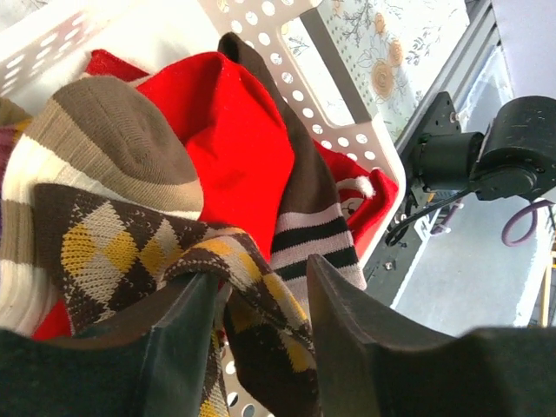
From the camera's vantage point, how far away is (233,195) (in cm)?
19.6

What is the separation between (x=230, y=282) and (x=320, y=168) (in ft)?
0.494

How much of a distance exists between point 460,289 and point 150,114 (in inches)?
21.20

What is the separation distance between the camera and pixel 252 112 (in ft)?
0.653

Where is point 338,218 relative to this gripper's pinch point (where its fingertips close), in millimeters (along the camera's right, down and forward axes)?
(43, -14, 82)

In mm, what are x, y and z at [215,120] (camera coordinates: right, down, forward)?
(-31, -43, 180)

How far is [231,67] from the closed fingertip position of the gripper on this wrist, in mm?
96

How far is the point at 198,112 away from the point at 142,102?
0.120 feet

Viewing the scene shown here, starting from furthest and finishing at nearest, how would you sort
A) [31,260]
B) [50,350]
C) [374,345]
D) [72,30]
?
[72,30] > [31,260] > [374,345] > [50,350]

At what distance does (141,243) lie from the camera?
0.127 metres

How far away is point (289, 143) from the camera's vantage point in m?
0.233

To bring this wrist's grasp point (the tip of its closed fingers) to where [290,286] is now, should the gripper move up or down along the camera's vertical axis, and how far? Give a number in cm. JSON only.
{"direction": "down", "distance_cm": 2.9}

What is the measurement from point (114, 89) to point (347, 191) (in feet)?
0.562

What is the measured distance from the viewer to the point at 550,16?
1.795ft

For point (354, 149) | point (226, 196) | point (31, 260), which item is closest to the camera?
point (31, 260)

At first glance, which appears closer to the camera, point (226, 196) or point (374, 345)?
point (374, 345)

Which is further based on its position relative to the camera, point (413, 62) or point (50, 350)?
point (413, 62)

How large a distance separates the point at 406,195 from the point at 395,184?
0.156m

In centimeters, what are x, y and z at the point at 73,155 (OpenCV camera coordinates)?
(-7.2, -1.9, 12.9)

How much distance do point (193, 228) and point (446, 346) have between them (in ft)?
0.361

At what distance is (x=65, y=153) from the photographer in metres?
0.128

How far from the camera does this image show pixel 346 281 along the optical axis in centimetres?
10.9

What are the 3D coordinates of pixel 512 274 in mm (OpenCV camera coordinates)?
(441, 125, 705)

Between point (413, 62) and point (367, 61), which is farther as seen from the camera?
point (413, 62)

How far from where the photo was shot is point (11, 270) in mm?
116

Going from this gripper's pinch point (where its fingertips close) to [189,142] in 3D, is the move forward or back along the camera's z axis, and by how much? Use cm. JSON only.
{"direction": "forward", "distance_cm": 3.0}

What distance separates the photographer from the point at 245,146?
0.201 m
